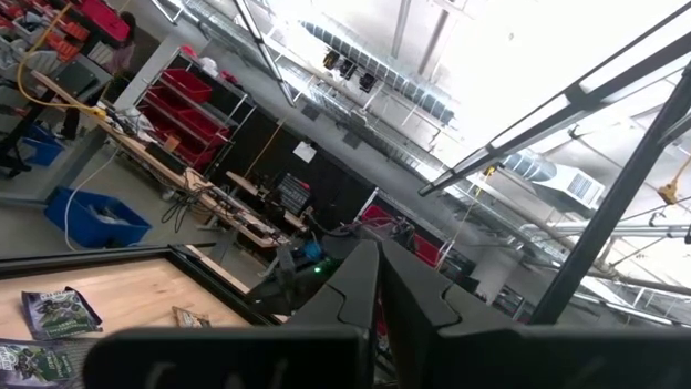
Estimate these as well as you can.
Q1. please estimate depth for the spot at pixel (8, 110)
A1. 7.6 feet

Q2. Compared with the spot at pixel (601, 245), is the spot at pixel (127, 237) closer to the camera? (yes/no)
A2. No

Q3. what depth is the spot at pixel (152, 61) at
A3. 16.3 feet

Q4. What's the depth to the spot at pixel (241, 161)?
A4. 16.4 feet

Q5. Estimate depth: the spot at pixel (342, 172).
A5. 16.7 feet

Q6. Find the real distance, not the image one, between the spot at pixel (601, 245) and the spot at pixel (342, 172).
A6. 14.4 feet

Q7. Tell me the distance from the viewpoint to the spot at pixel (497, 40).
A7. 9.4 feet

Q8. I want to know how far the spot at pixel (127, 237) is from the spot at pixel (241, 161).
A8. 8.4 feet

